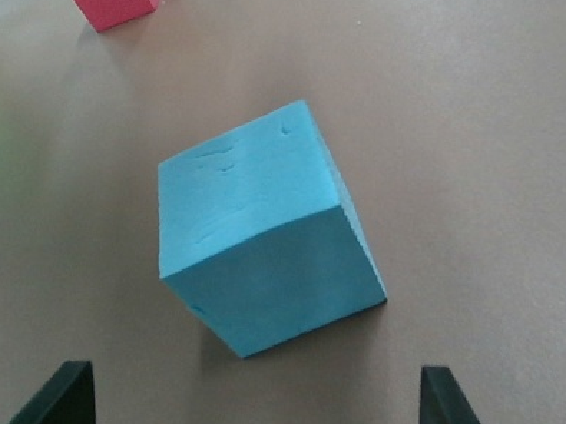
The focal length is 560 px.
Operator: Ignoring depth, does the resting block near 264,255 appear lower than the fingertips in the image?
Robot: no
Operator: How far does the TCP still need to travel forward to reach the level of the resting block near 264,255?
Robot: 0.8 inches
